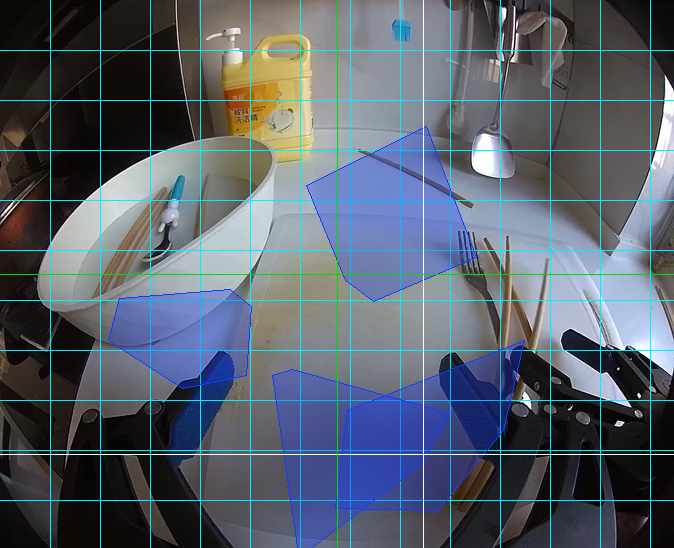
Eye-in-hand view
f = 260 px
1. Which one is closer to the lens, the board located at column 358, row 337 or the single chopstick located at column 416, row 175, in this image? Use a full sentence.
Of the board located at column 358, row 337 and the single chopstick located at column 416, row 175, the camera is closer to the board.
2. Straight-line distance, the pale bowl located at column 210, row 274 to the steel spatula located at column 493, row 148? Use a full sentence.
The distance from the pale bowl located at column 210, row 274 to the steel spatula located at column 493, row 148 is 463 mm.
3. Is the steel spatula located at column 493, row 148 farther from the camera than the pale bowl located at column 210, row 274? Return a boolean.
True
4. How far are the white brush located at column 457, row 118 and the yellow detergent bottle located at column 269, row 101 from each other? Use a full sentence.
The estimated distance from the yellow detergent bottle located at column 269, row 101 to the white brush located at column 457, row 118 is 331 mm.
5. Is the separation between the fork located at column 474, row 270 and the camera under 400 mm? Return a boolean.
True
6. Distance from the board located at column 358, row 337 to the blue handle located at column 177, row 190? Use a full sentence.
The estimated distance from the board located at column 358, row 337 to the blue handle located at column 177, row 190 is 266 mm.
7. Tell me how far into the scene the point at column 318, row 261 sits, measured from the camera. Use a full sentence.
From where the picture was taken, the point at column 318, row 261 is about 218 mm away.
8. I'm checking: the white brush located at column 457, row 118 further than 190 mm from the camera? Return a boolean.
True
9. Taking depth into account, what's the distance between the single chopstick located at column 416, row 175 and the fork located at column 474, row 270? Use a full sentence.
The distance from the single chopstick located at column 416, row 175 to the fork located at column 474, row 270 is 218 mm.
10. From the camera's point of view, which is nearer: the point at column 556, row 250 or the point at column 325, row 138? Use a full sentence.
The point at column 556, row 250 and the point at column 325, row 138 differ in depth, and the closer of them is the point at column 556, row 250.
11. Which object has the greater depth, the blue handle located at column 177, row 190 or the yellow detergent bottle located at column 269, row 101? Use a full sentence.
In terms of distance to the camera, between the blue handle located at column 177, row 190 and the yellow detergent bottle located at column 269, row 101 the larger belongs to the yellow detergent bottle.
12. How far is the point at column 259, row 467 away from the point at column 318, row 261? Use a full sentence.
Measured point to point, the point at column 259, row 467 and the point at column 318, row 261 are 164 mm apart.
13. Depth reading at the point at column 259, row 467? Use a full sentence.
The camera is separated from the point at column 259, row 467 by 114 mm.
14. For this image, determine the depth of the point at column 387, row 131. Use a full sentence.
As far as I can tell, the point at column 387, row 131 is 413 mm from the camera.
